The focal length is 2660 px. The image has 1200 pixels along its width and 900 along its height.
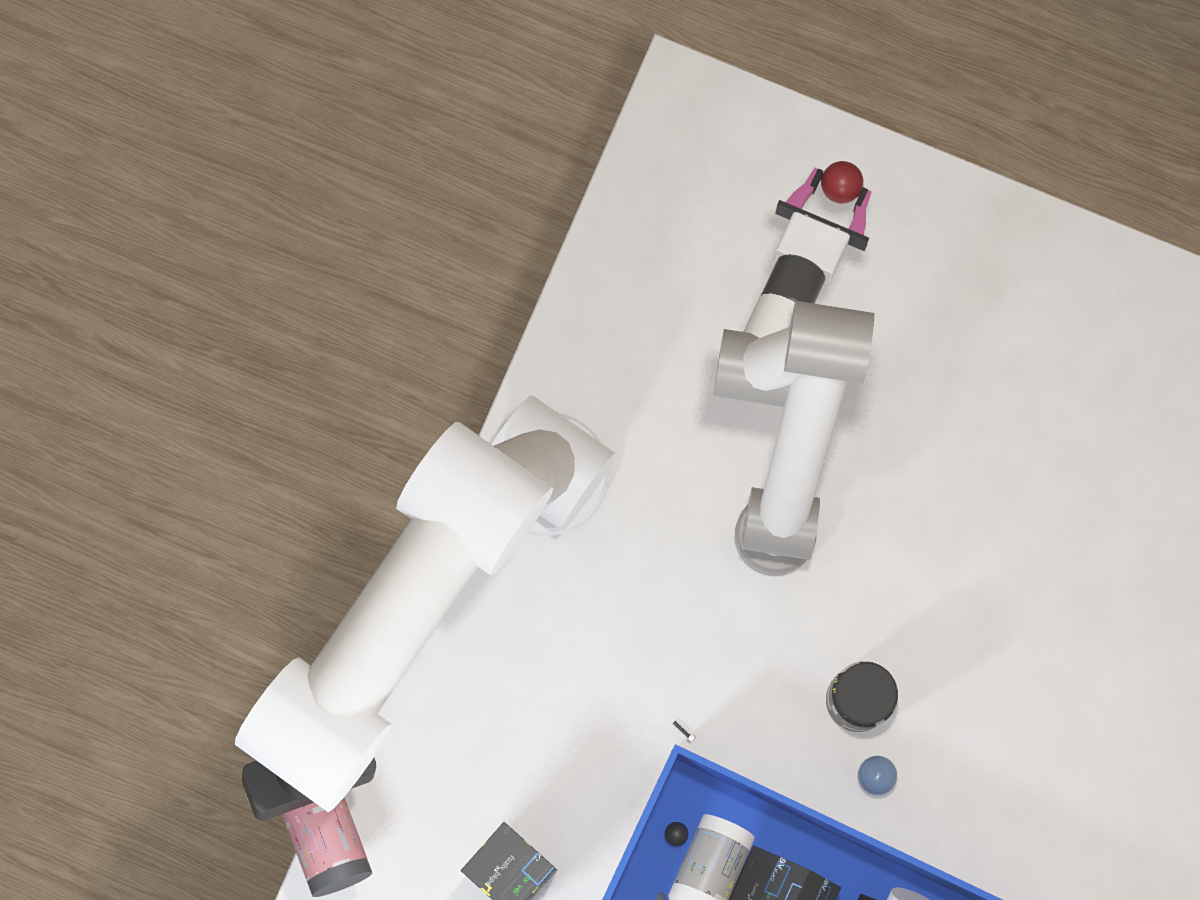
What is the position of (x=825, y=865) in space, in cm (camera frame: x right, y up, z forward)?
(24.3, -44.8, 286.7)

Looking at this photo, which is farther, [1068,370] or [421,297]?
[421,297]

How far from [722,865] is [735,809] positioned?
0.149m

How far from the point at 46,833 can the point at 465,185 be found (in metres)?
1.083

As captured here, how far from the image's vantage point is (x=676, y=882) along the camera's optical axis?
9.001 ft

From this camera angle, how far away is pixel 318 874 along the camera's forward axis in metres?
2.707

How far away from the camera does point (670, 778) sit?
2.882 meters

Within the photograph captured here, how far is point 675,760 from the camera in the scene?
9.466 ft

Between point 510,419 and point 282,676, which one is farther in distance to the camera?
point 510,419

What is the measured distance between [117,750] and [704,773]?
1.119m

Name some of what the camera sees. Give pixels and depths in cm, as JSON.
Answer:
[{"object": "jar", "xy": [862, 696], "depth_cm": 279.9}]

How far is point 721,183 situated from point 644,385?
248 millimetres

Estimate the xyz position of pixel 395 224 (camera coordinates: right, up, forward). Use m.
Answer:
(-0.293, 0.323, 3.808)

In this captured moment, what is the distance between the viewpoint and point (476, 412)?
3.763 meters

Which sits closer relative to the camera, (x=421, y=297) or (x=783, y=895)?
(x=783, y=895)

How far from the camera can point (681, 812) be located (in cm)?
287.6

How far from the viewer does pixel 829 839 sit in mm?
2872

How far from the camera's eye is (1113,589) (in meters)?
2.921
